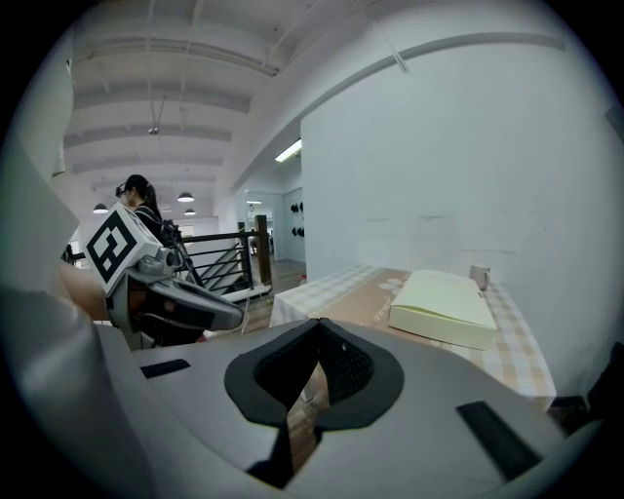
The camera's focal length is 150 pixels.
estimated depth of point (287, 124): 4.2 ft.
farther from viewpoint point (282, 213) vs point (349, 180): Point (282, 213).
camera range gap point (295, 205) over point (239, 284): 6.2 ft.
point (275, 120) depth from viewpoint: 4.8 ft.
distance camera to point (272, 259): 17.8 ft.
